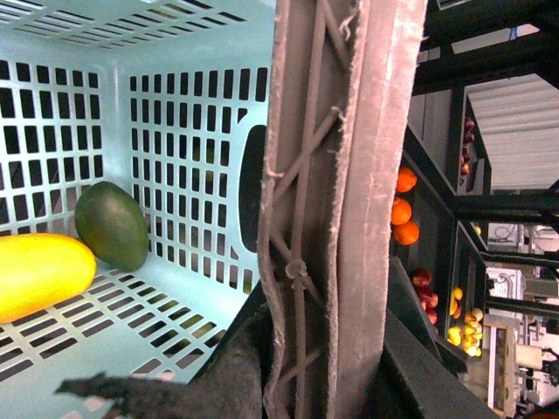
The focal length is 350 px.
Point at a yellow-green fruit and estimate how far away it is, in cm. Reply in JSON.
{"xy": [47, 268], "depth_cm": 25.9}
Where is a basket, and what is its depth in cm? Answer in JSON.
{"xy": [141, 95], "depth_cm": 31.2}
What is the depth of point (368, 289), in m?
0.072
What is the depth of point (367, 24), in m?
0.067
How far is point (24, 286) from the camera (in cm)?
24.7
